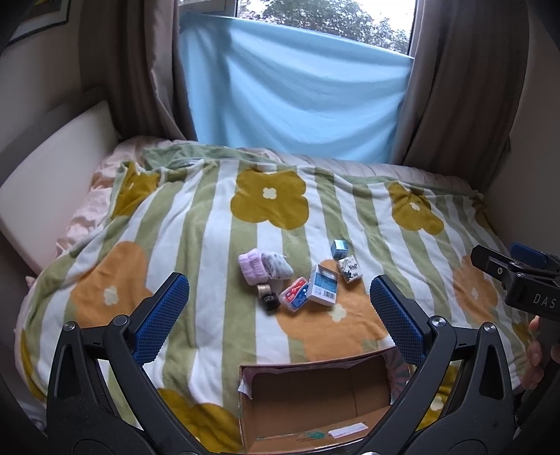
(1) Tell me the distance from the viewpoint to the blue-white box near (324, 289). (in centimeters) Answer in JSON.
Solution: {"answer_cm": 47.4}
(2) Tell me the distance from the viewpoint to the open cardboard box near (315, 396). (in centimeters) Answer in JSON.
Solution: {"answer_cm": 32.2}
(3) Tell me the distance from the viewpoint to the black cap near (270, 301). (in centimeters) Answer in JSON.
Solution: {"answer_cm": 46.2}
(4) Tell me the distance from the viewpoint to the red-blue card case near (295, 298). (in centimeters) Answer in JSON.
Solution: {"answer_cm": 46.7}
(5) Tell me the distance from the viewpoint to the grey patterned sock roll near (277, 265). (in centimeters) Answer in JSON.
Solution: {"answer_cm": 49.5}
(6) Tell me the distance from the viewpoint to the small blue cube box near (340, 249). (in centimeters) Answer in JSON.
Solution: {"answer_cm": 55.7}
